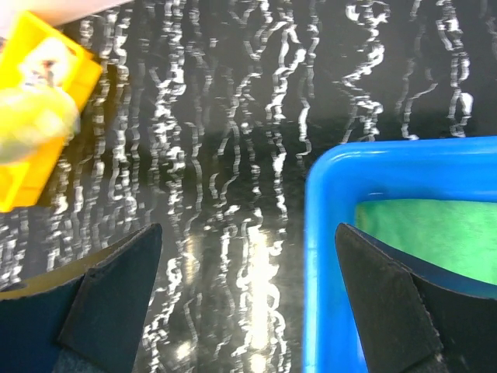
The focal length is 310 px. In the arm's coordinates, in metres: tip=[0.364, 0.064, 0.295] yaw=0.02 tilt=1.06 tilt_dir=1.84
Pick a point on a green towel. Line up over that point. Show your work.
Green towel: at (451, 235)
Going straight down, the gripper lands at: (315, 230)
Error right in the picture ≈ 0.131 m
Error up in the picture ≈ -0.006 m
Picture right, in the arm's axes = (cos(yaw), sin(yaw)) = (cos(0.02), sin(0.02)) = (1.000, 0.020)
Picture up, in the arm's axes = (-sin(yaw), cos(yaw)) = (-0.020, 1.000)
Move = error right × picture right + error up × picture up = 0.131 × (1.000, 0.020) + (-0.006) × (-0.020, 1.000) = (0.131, -0.003) m
Goal = tip + move = (0.364, 0.064) + (0.131, -0.003) = (0.495, 0.061) m
Distance to move = √(0.131² + (-0.003)²) = 0.131 m
Lined up to begin with (within 0.02 m)? 0.131 ≥ 0.02, so no
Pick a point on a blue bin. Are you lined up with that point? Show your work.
Blue bin: at (454, 169)
Going straight down, the gripper lands at: (315, 230)
Error right in the picture ≈ 0.124 m
Error up in the picture ≈ 0.056 m
Picture right, in the arm's axes = (cos(yaw), sin(yaw)) = (cos(0.02), sin(0.02)) = (1.000, 0.020)
Picture up, in the arm's axes = (-sin(yaw), cos(yaw)) = (-0.020, 1.000)
Move = error right × picture right + error up × picture up = 0.124 × (1.000, 0.020) + 0.056 × (-0.020, 1.000) = (0.123, 0.058) m
Goal = tip + move = (0.364, 0.064) + (0.123, 0.058) = (0.487, 0.122) m
Distance to move = √(0.123² + 0.058²) = 0.136 m
Lined up (within 0.02 m)? 0.136 ≥ 0.02, so no
